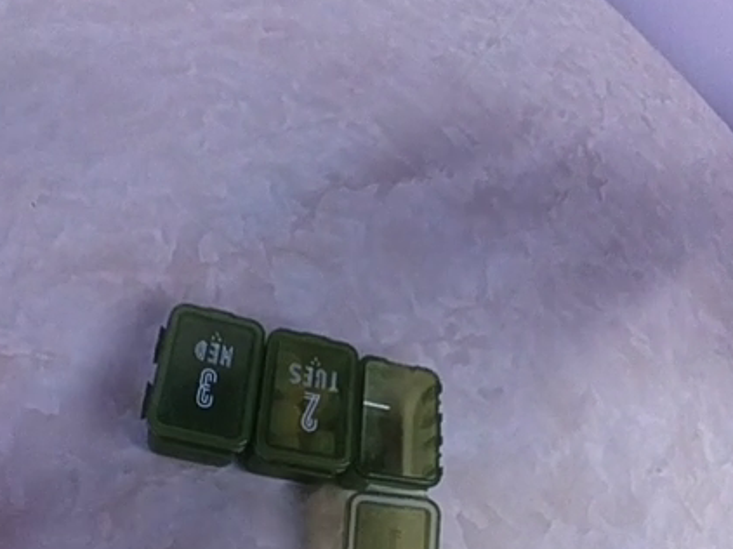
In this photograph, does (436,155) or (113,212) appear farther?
(436,155)

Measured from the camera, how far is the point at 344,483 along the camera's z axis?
178 mm

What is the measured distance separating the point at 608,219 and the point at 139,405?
0.27 m

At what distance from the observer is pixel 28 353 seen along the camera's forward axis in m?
0.17

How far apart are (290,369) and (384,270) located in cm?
8.0

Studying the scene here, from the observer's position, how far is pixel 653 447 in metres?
0.25

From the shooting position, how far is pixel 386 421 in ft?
0.59

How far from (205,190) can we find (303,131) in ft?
0.20

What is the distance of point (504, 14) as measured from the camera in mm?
438

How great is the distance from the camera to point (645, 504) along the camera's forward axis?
0.23 m

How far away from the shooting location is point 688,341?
30.2cm

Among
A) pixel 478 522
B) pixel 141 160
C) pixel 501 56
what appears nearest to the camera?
pixel 478 522

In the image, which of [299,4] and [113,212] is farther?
[299,4]

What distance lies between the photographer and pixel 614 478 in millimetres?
228

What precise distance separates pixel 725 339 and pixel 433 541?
0.826ft

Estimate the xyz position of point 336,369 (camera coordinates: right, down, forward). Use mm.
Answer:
(-9, 28, 178)

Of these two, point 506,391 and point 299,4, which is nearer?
point 506,391

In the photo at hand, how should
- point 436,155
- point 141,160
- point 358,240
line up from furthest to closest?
point 436,155
point 358,240
point 141,160

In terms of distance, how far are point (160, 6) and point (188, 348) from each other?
0.21 m

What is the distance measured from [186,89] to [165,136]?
0.03 m

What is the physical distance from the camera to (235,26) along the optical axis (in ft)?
0.97

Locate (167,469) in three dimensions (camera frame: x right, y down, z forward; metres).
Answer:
(-0.058, 0.056, 0.166)

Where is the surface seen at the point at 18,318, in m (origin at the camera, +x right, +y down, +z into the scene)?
(-0.109, 0.012, 0.171)
